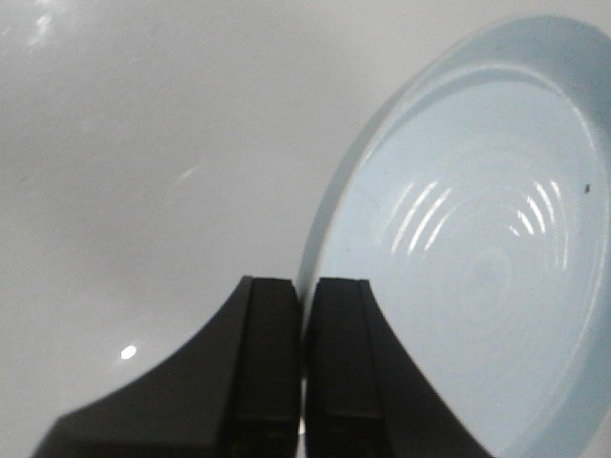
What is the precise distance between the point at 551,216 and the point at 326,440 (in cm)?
14.0

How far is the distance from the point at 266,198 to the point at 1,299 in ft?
0.43

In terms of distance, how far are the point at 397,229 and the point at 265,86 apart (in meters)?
0.14

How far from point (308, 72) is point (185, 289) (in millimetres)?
140

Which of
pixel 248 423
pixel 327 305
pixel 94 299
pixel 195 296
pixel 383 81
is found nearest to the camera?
pixel 248 423

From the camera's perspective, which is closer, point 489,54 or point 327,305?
point 327,305

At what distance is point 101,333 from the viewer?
226 mm

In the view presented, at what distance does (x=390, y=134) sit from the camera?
140mm

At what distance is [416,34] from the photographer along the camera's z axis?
0.30 meters

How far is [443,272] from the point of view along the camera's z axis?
15.8 cm

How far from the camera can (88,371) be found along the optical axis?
0.22 meters

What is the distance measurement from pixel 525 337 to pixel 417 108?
0.11 m

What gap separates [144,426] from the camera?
0.06 metres

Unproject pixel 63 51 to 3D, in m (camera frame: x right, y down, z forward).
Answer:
(-0.113, -0.073, 0.220)

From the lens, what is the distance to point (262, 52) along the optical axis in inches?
10.26

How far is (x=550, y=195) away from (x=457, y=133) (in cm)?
5.1

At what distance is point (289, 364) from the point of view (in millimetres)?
82

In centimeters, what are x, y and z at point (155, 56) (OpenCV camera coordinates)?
(-7.6, -7.6, 23.7)

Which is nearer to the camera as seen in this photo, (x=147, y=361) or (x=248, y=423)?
(x=248, y=423)

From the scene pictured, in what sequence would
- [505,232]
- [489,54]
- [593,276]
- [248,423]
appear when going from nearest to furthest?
[248,423] → [489,54] → [505,232] → [593,276]

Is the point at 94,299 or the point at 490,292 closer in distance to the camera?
the point at 490,292

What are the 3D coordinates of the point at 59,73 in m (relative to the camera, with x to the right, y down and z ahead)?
(-0.115, -0.062, 0.219)

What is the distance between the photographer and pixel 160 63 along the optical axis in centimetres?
23.8
